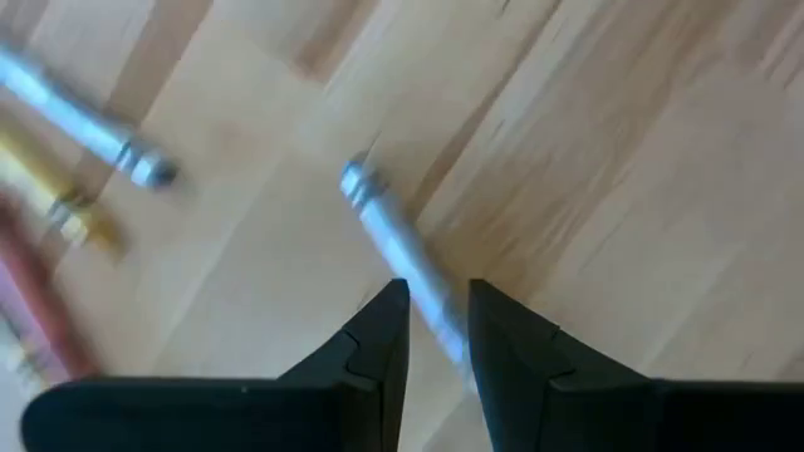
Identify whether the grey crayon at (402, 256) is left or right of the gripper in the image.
left
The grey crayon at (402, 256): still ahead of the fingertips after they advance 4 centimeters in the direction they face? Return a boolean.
false
